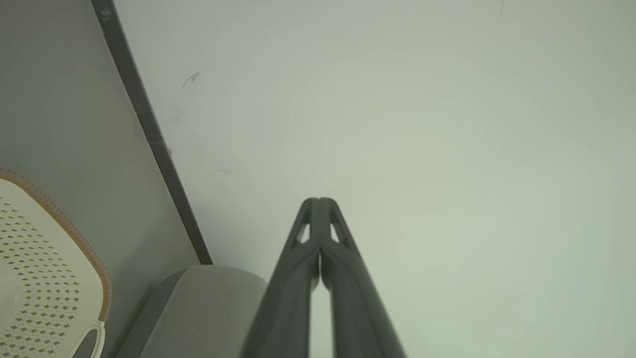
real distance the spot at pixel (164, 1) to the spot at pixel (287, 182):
53.2 cm
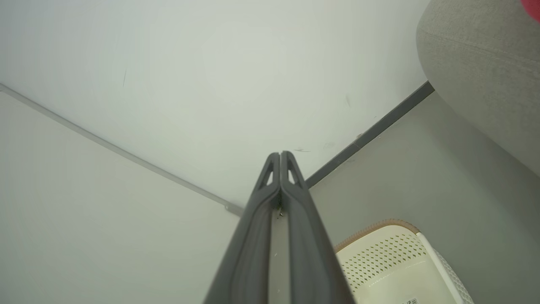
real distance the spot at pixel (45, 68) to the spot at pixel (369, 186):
120.1 cm
